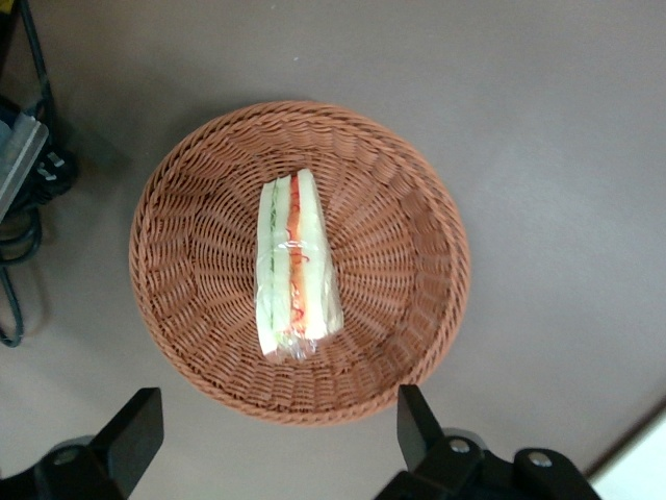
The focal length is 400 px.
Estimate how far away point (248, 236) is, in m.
0.37
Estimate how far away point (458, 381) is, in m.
0.42
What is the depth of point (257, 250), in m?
0.32
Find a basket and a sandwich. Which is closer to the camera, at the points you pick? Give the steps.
Basket: pixel (416, 240), depth ≈ 36.8 cm
Sandwich: pixel (297, 269), depth ≈ 29.6 cm
Compare the depths: 29.6 < 36.8
Closer to the camera: sandwich
